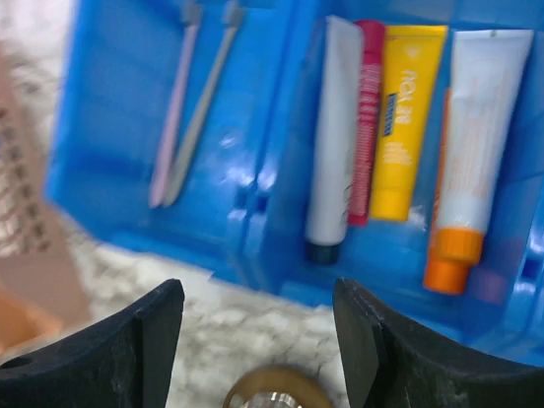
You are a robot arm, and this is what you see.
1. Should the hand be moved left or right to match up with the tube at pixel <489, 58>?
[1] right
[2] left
1
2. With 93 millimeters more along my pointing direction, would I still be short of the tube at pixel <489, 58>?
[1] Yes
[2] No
1
